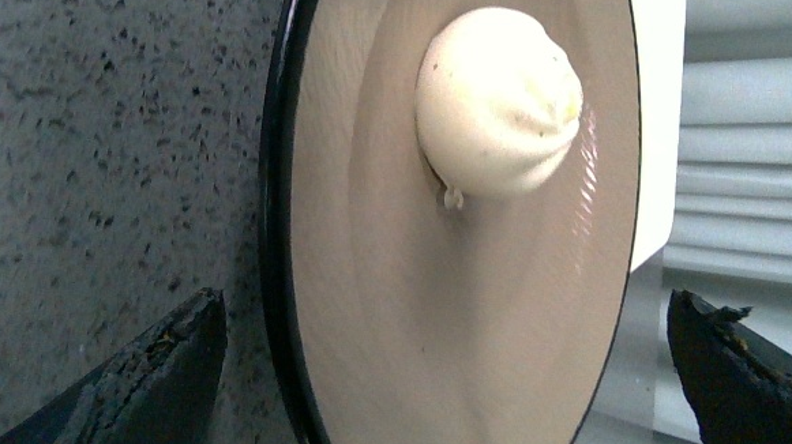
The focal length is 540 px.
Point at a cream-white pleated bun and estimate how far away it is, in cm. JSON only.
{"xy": [498, 90], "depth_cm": 14.2}
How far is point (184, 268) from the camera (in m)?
0.128
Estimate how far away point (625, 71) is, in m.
0.244
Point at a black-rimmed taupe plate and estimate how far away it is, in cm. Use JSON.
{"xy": [440, 338], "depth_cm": 17.7}
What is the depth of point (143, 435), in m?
0.073
